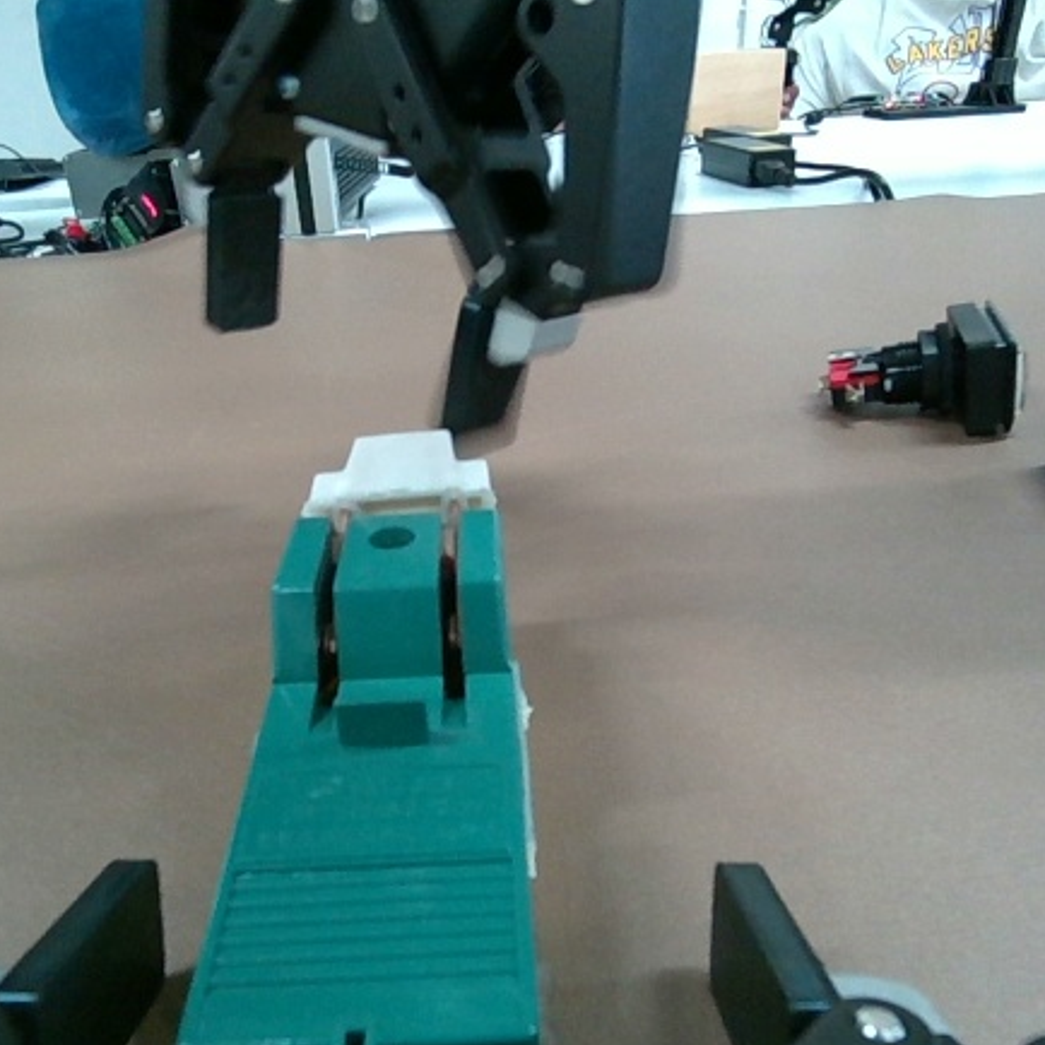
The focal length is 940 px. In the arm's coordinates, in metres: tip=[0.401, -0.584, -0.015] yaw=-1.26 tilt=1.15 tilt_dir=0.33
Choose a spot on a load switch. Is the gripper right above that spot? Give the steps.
Load switch: at (372, 870)
Going straight down, the gripper lands at: (435, 917)
Offset right in the picture ≈ -0.005 m
Offset up in the picture ≈ -0.022 m (measured parallel to the ground, though from here the point appears above the landing spot)
Picture right, in the arm's axes = (cos(yaw), sin(yaw)) = (cos(-1.26), sin(-1.26)) = (0.306, -0.952)
Picture up, in the arm's axes = (-sin(yaw), cos(yaw)) = (0.952, 0.306)
Move = offset right × picture right + offset up × picture up = -0.005 × (0.306, -0.952) + (-0.022) × (0.952, 0.306) = (-0.022, -0.002) m
New position = tip + move = (0.401, -0.584) + (-0.022, -0.002) = (0.379, -0.586) m
Distance to move = √((-0.022)² + (-0.002)²) = 0.022 m
Lined up (within 0.02 m)? 0.022 ≥ 0.02, so no
